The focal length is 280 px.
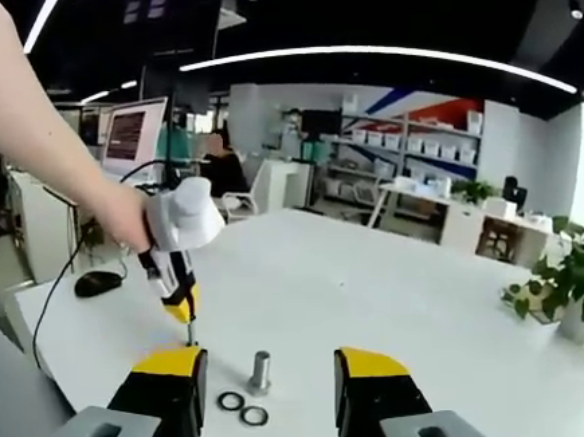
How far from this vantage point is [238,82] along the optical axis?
6.059 metres

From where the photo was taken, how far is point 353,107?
5.298 meters

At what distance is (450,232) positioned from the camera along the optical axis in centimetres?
265.5

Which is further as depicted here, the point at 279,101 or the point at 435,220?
the point at 279,101

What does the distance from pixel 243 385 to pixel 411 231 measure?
13.627ft

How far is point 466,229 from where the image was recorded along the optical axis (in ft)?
8.408

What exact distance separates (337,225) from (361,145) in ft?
14.876

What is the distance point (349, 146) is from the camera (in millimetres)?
5439

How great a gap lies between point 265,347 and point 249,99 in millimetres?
6287

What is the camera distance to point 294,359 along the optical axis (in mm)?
395

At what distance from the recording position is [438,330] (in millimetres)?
496

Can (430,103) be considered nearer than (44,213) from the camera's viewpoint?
No

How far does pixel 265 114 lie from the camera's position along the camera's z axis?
5.825 m

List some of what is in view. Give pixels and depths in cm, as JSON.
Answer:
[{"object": "stud", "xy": [261, 371], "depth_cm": 31.4}]

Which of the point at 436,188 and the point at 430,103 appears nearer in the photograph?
the point at 436,188

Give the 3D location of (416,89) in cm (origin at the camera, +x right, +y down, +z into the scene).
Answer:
(244.5, -245.1, 465.0)

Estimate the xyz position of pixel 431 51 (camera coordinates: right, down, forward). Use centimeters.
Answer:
(209.2, -239.0, 321.7)

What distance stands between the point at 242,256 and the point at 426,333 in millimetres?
503
